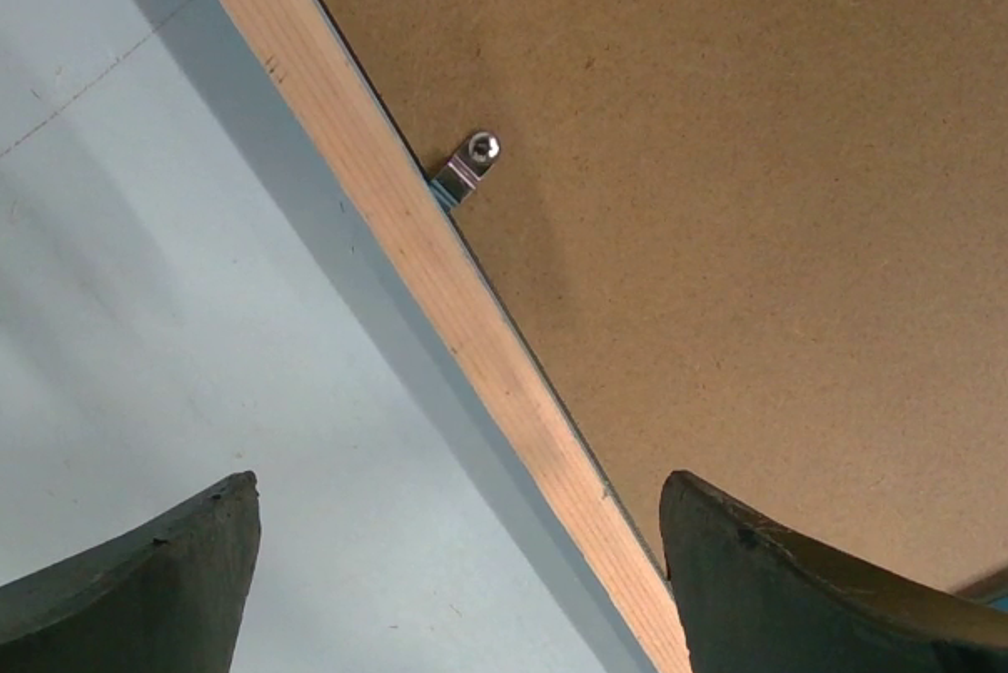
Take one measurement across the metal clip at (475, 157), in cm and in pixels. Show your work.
Physical size ≈ 1.8 cm
Opposite edges: (439, 199), (495, 135)
Apparent size = √((495 − 439)² + (199 − 135)²) = 85 px
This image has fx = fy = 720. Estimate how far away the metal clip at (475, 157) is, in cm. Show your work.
Distance = focal length × physical size ÷ apparent size = 720 × 1.8 ÷ 85 = 15.2 cm
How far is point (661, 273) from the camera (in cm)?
17.1
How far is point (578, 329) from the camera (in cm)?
17.5
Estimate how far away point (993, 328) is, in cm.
18.4
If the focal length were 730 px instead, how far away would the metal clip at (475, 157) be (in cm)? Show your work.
Distance = focal length × physical size ÷ apparent size = 730 × 1.8 ÷ 85 = 15.5 cm
